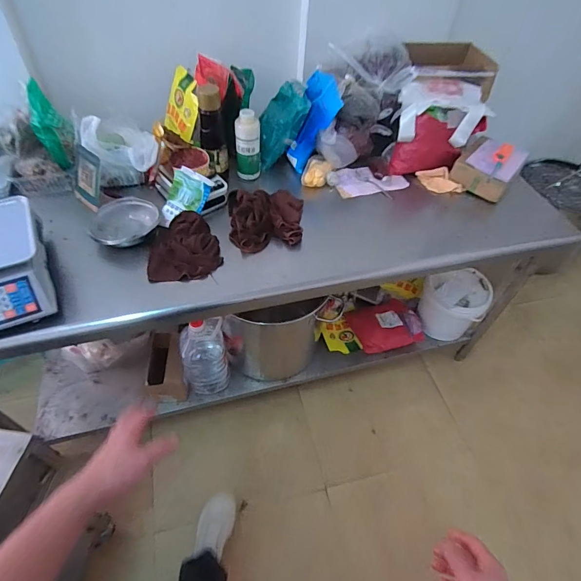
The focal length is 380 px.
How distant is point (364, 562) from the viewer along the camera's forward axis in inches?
45.73

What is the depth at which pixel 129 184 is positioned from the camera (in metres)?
1.056

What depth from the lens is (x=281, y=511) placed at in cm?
128.0

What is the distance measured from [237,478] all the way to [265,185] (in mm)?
1001

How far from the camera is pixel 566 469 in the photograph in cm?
136.9

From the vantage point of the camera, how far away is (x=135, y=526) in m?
1.163

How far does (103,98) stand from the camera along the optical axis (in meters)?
1.108

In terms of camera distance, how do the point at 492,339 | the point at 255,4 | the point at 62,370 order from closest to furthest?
the point at 255,4 → the point at 62,370 → the point at 492,339

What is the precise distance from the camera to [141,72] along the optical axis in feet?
3.543

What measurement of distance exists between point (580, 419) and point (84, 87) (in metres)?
2.041

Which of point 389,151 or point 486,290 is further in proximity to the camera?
point 486,290

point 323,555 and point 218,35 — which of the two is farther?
point 323,555

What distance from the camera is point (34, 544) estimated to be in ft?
1.232

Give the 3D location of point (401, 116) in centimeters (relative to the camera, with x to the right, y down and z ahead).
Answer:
(32.4, -50.8, 111.5)

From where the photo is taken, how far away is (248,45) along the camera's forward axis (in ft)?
3.601

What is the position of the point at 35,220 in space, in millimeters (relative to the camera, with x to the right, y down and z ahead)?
(-574, -159, 864)

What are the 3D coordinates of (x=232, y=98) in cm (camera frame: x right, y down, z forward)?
(-15.7, -52.4, 104.3)

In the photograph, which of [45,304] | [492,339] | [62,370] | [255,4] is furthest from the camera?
[492,339]

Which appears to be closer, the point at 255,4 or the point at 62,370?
the point at 255,4

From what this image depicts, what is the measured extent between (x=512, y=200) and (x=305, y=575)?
138.2 centimetres

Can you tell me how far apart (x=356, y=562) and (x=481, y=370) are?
95.7 cm

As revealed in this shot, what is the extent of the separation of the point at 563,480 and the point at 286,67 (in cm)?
166.9

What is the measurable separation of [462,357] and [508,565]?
0.739 metres
